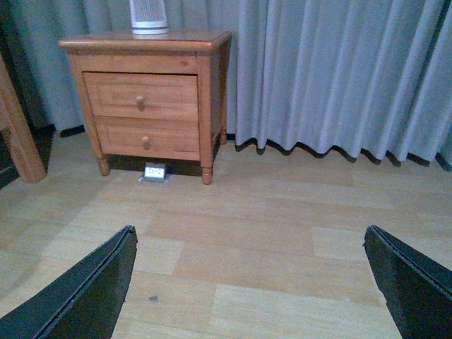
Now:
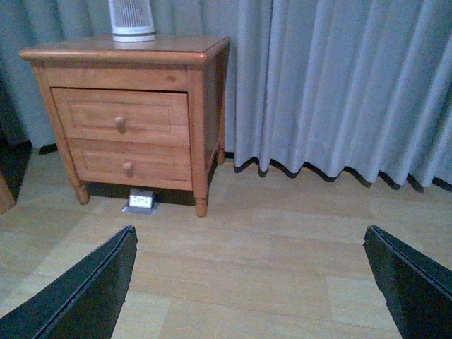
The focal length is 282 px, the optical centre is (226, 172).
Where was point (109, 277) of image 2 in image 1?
on the gripper
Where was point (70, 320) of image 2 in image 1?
on the gripper
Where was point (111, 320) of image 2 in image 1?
on the gripper
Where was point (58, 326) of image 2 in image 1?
on the gripper
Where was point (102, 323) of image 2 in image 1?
on the gripper
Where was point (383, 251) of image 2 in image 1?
on the gripper
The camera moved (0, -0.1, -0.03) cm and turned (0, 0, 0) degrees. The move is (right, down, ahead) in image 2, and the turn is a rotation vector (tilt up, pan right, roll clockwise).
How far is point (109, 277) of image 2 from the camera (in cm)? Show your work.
Same point in image 1: it moves with the camera, so can't triangulate
Estimated depth: about 8.2 cm
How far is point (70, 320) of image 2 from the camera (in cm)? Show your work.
Same point in image 1: it moves with the camera, so can't triangulate
Estimated depth: about 6.5 cm
